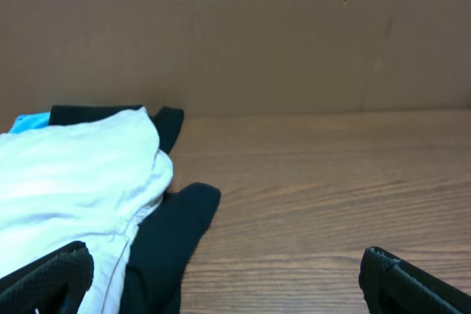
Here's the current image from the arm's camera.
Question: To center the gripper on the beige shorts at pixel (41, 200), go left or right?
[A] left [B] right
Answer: [A] left

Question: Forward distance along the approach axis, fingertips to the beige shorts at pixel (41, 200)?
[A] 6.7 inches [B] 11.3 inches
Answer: [A] 6.7 inches

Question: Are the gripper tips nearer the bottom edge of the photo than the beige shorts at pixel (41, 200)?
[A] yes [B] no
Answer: [A] yes

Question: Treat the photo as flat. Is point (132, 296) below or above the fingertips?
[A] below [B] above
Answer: [A] below

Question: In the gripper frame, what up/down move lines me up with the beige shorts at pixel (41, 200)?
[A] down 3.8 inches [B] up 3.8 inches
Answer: [A] down 3.8 inches

